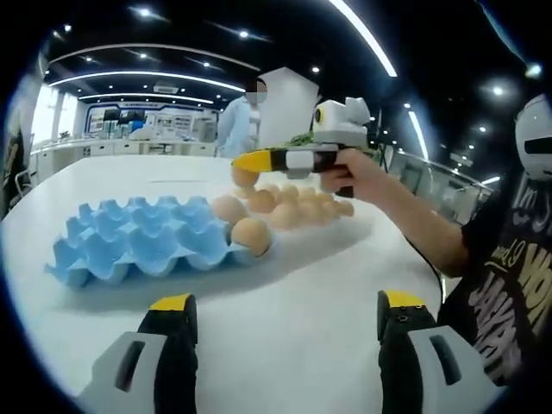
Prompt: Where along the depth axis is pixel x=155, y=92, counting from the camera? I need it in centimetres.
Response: 395.5 cm

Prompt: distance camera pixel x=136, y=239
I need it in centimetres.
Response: 11.6 cm

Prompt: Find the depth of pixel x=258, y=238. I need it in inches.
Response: 6.4 in

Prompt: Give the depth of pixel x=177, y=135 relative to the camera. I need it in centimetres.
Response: 267.2 cm

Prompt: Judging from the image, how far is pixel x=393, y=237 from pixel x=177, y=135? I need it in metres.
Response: 3.462 m

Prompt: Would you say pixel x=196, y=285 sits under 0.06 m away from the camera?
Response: No

